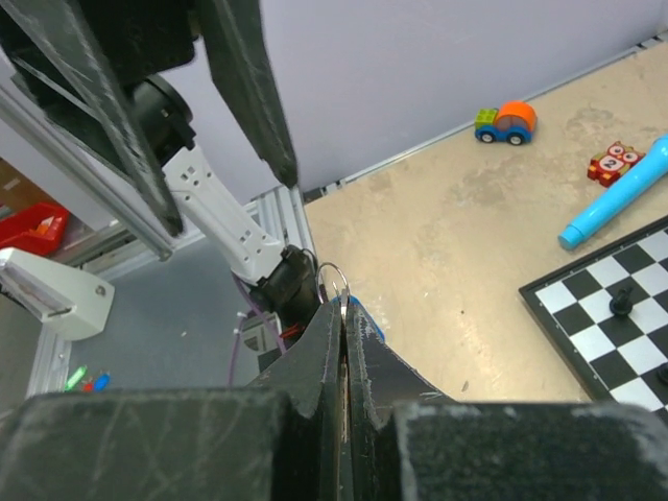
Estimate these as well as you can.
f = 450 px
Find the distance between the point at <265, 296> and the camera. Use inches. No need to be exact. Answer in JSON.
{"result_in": 24}

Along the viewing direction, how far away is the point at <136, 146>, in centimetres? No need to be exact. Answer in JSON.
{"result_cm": 13}

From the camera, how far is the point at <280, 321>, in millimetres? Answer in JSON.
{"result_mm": 712}

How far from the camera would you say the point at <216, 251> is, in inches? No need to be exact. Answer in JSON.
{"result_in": 34}

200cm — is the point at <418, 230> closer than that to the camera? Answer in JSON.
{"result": true}

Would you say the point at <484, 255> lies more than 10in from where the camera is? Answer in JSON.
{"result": true}

